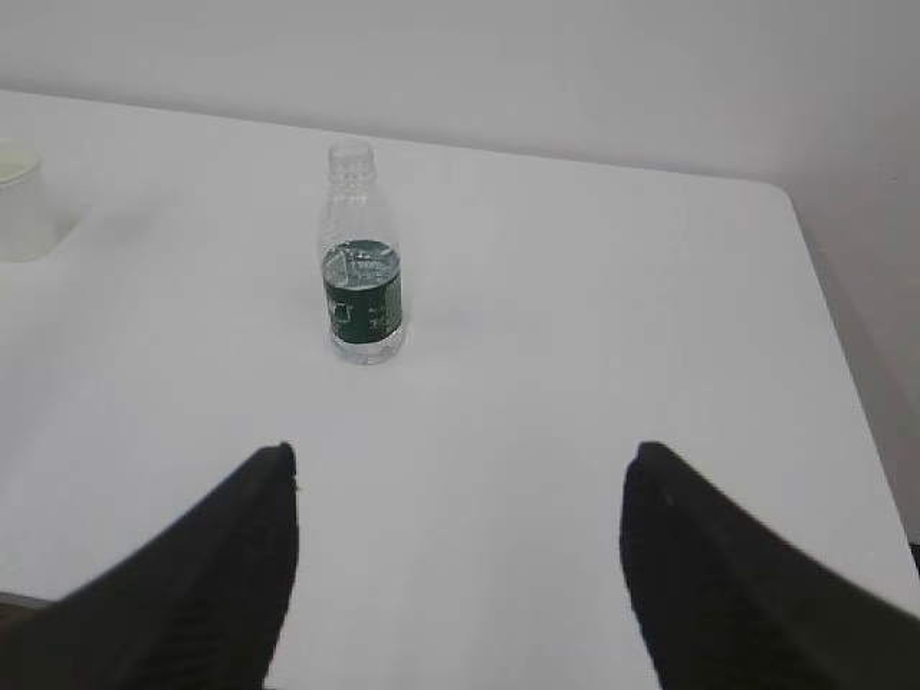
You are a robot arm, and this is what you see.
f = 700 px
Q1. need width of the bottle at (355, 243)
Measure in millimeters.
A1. 57 mm

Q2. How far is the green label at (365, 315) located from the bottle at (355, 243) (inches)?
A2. 2.3 in

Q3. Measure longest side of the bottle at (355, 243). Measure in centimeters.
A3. 17.0 cm

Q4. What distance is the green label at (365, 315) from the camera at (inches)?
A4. 20.5 in

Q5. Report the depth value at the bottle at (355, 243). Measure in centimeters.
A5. 49.2 cm

